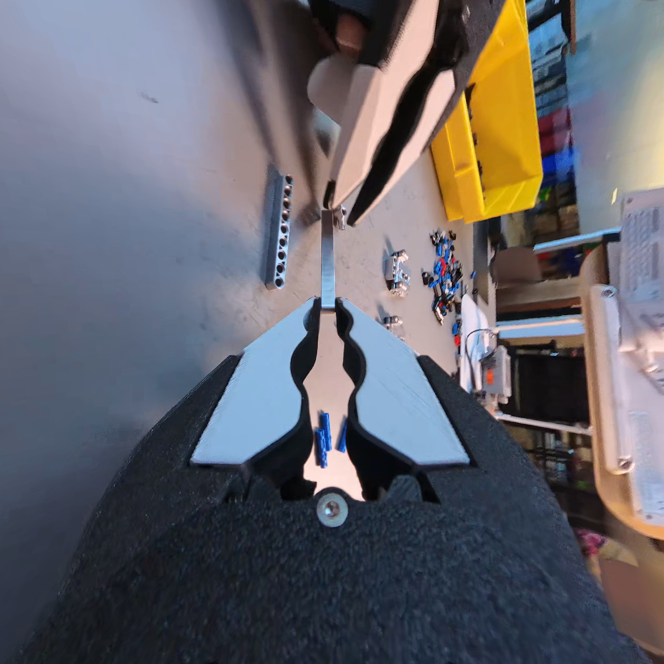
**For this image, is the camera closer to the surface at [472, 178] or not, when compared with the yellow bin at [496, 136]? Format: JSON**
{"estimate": true}

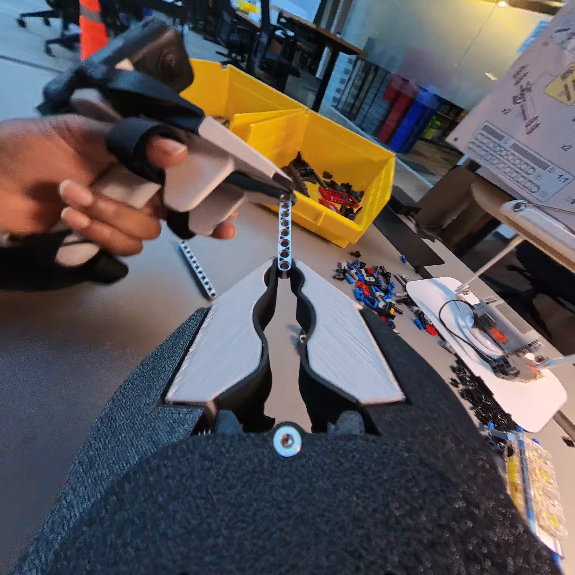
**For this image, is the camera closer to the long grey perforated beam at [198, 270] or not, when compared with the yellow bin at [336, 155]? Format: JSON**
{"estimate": true}

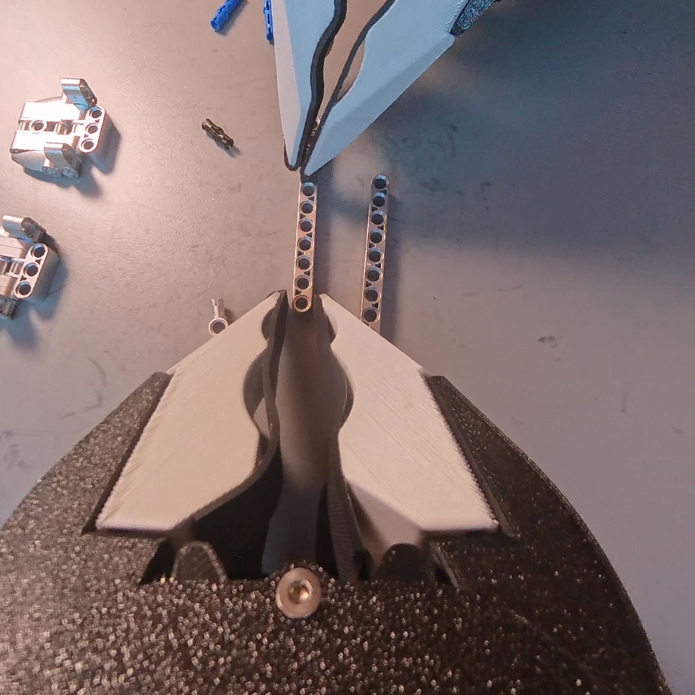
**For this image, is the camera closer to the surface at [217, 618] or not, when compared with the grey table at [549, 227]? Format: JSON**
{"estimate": true}

